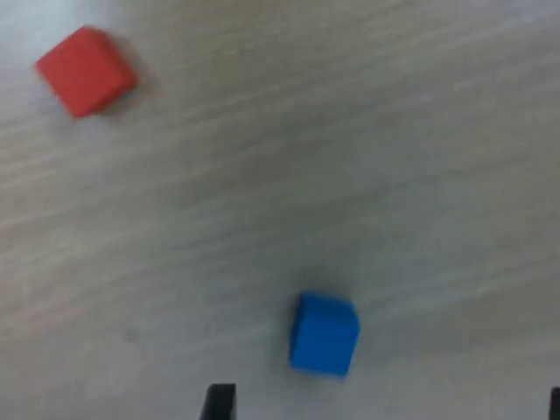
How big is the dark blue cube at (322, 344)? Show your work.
Actual size ~ 3.6 cm
Opposite edges: (315, 373), (334, 297)
Size in the image = sqrt((334 - 315)**2 + (373 - 297)**2) = 78 px
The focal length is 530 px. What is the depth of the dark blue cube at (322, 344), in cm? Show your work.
Depth = focal length * actual size / size in the image = 530 * 3.6 / 78 = 24.5 cm
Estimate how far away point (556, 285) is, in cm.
25.6
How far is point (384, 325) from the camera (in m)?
0.261
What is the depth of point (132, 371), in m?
0.265
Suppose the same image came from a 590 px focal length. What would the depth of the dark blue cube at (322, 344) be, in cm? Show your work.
Depth = focal length * actual size / size in the image = 590 * 3.6 / 78 = 27.2 cm
